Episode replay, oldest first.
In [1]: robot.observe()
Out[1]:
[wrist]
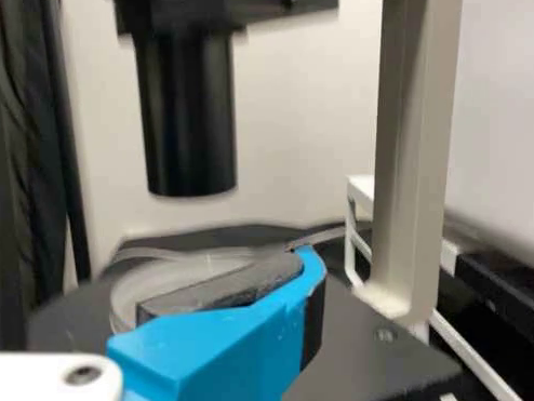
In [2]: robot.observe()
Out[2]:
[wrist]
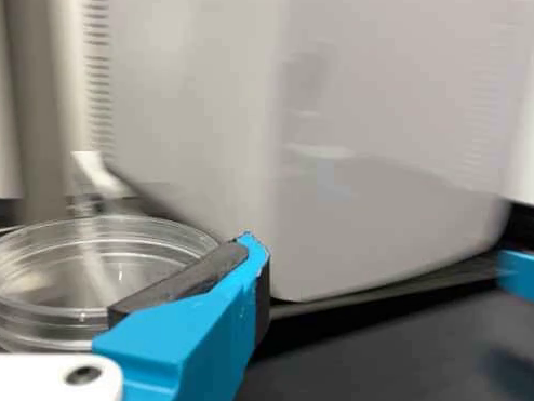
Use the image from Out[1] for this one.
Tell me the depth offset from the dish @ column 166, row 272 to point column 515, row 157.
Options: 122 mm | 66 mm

66 mm

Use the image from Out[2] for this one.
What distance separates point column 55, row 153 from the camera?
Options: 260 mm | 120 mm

260 mm

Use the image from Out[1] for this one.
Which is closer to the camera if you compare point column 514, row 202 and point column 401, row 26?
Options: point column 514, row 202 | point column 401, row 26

point column 401, row 26

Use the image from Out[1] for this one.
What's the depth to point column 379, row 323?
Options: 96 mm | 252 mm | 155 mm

252 mm

